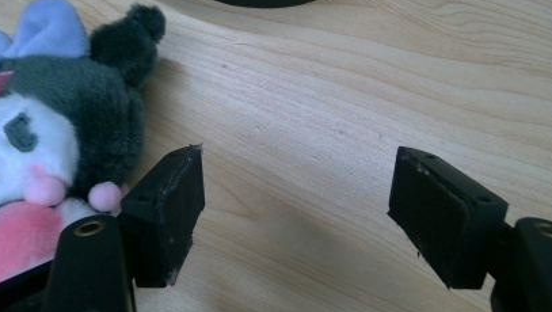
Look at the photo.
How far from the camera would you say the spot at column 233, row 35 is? ~0.156 m
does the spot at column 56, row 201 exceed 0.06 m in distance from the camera Yes
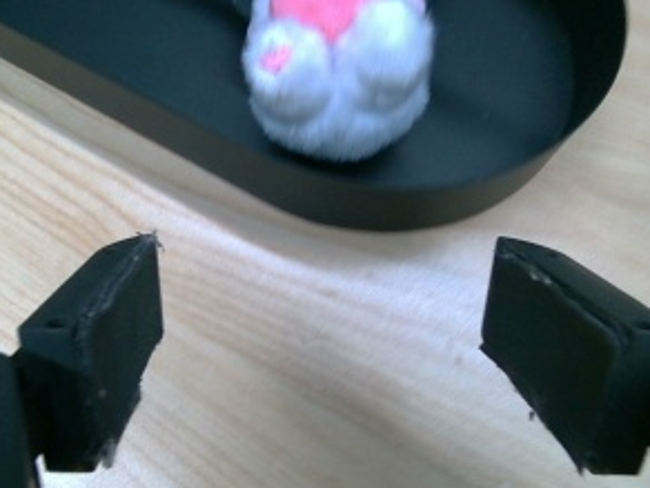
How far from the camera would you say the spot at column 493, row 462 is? ~0.136 m
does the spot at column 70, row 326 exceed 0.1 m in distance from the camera No
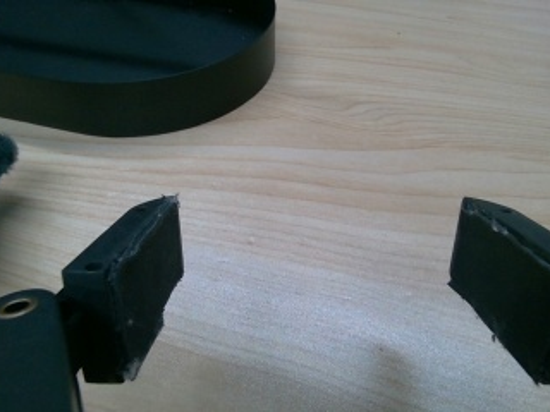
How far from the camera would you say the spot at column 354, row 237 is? ~0.145 m
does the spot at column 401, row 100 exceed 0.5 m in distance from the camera No
